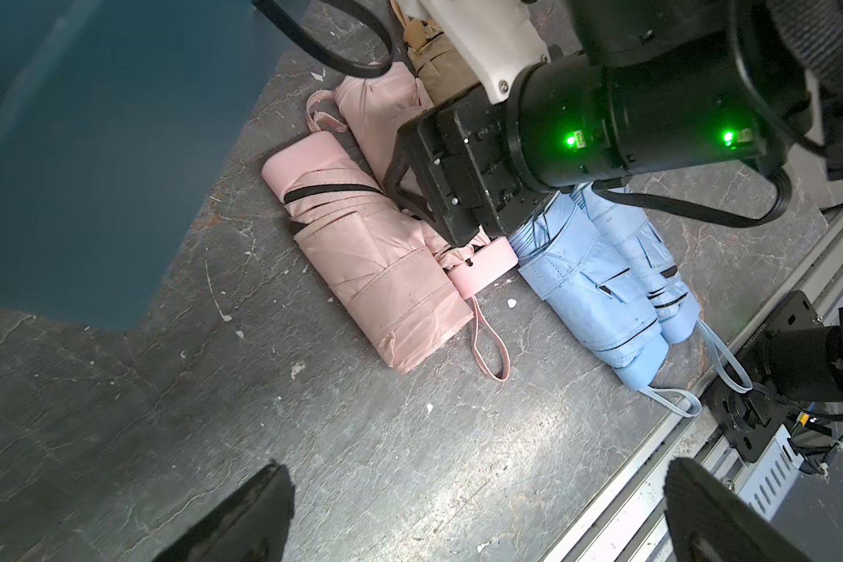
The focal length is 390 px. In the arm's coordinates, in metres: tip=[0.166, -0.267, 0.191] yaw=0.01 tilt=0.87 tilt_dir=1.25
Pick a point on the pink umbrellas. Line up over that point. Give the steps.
Pink umbrellas: at (370, 261)
Spot straight below the gripper: (379, 442)
Offset right in the image ≈ -0.019 m
Offset up in the image ≈ 0.100 m
Image right, in the arm's axes = (cos(yaw), sin(yaw)) = (cos(0.01), sin(0.01)) = (1.000, 0.010)
Image up, in the arm's axes = (-sin(yaw), cos(yaw)) = (-0.010, 1.000)
Move = offset right · image right + offset up · image up = -0.019 · (1.000, 0.010) + 0.100 · (-0.010, 1.000) = (-0.020, 0.100) m
New position = tip + move = (0.166, -0.267) + (-0.020, 0.100) = (0.146, -0.167) m
Length of the move = √((-0.020)² + 0.100²) = 0.102 m
Lined up before moving (within 0.02 m)? 0.102 ≥ 0.02, so no
